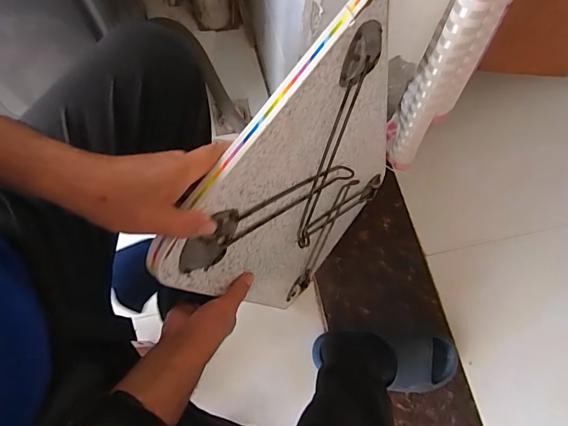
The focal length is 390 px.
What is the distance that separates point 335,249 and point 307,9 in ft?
1.813

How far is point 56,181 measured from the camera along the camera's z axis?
30.0 centimetres

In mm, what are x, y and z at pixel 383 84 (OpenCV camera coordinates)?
(146, -189, 564)

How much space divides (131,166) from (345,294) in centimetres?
68.9

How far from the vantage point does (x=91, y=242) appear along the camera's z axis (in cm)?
54.1

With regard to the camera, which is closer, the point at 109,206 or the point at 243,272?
the point at 109,206

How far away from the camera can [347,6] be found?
38.1 cm

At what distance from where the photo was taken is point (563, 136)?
41.82 inches

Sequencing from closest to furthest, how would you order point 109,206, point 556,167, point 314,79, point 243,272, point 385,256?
point 109,206
point 314,79
point 243,272
point 385,256
point 556,167

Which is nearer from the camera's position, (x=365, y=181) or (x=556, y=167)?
(x=365, y=181)

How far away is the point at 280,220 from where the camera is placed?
0.551m

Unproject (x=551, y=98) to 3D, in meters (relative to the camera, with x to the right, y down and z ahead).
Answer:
(0.753, -0.324, 1.086)

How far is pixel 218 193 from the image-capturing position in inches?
14.83

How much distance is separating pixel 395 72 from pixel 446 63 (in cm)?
14.2

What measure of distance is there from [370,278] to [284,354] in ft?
0.848

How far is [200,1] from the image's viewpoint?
1.083m

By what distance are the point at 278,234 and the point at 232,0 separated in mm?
844

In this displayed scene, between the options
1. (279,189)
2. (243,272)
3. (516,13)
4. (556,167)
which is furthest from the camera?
(556,167)

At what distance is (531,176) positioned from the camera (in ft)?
3.505

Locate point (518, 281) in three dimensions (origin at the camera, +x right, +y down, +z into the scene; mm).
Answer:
(592, 170, 1016)

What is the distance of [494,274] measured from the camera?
1.040m

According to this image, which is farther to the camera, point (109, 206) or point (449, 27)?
point (449, 27)

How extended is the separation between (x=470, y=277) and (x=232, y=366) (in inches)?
25.95
